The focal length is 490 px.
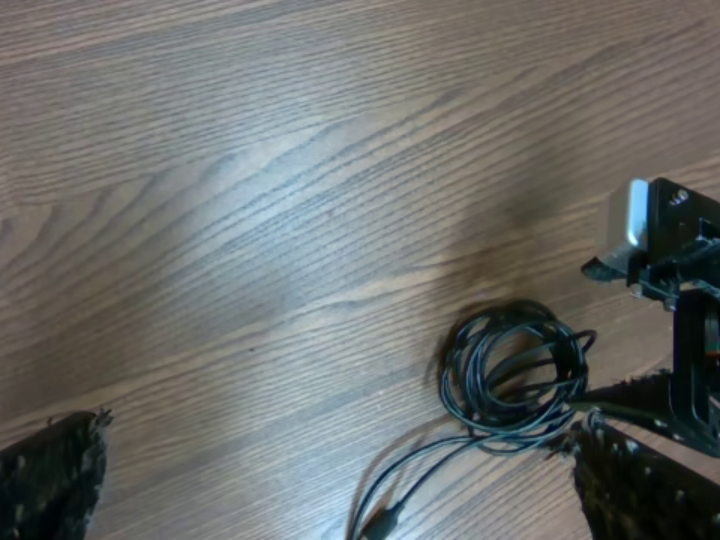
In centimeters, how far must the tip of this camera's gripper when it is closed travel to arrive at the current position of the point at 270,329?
26.3

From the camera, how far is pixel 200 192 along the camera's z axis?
0.333 metres

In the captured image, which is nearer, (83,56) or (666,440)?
(83,56)

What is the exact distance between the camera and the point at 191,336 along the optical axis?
1.099 feet

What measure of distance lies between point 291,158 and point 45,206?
164 millimetres

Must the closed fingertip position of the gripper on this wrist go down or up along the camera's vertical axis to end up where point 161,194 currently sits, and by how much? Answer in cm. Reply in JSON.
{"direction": "up", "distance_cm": 8.5}

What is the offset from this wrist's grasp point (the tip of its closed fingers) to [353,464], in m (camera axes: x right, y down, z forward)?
(-0.002, 0.115, 0.277)

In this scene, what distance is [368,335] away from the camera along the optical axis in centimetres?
37.2

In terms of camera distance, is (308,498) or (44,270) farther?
(308,498)

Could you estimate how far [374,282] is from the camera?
37.2cm

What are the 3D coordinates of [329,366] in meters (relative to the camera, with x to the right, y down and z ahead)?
(-0.023, 0.072, 0.364)

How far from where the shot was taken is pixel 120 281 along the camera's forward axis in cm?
32.1

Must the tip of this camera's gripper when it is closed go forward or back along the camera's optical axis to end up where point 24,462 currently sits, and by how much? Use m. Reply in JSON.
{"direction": "back", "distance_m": 0.025}

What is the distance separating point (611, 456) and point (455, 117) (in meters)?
0.339

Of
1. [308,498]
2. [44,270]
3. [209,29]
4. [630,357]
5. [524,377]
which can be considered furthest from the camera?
[630,357]

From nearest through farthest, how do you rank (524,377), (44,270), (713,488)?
1. (713,488)
2. (44,270)
3. (524,377)

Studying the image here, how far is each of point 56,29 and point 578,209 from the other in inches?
16.27

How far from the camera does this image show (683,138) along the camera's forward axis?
1.489ft

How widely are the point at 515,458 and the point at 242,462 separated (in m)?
0.227

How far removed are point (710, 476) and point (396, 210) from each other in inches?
16.25

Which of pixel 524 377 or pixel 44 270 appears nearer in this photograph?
pixel 44 270

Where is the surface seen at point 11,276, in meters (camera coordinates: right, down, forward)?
(-0.222, 0.004, 0.302)

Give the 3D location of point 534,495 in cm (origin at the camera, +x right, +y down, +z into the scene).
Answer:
(15.0, 19.5, 42.1)

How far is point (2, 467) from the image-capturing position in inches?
2.65

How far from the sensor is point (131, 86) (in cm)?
31.9

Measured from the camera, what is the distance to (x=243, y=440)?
348 millimetres

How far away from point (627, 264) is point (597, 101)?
0.793ft
